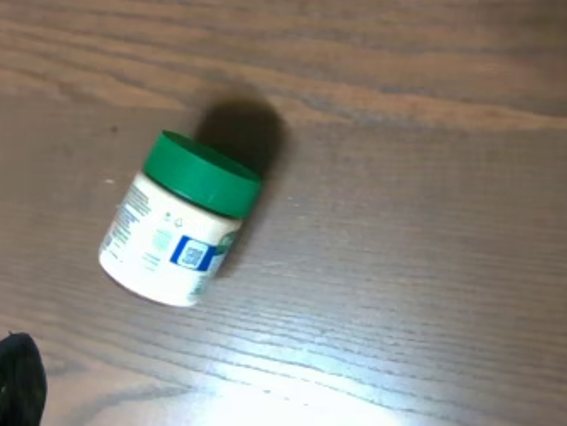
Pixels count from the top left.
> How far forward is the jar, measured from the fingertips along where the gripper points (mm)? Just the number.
191
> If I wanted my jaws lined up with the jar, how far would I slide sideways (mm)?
left: 64
